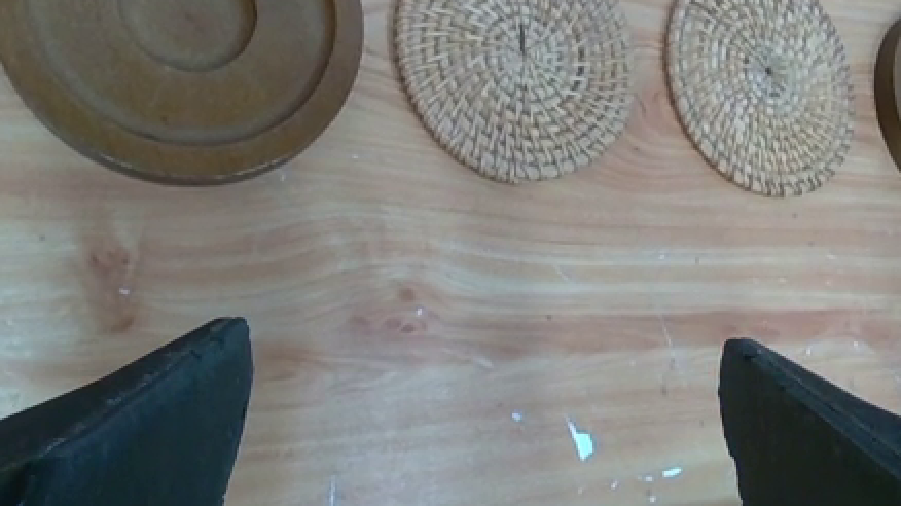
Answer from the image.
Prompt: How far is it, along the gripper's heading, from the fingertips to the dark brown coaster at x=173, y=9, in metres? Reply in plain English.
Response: Along the tool axis, the dark brown coaster at x=173, y=9 sits beyond the tool tip by 0.131 metres.

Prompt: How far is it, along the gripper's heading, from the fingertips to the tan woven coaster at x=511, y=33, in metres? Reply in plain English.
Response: Along the tool axis, the tan woven coaster at x=511, y=33 sits beyond the tool tip by 0.171 metres.

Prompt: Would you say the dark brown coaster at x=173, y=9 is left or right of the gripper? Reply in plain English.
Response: Relative to my fingers, the dark brown coaster at x=173, y=9 is on my left.

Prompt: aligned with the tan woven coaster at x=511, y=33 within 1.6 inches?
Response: No

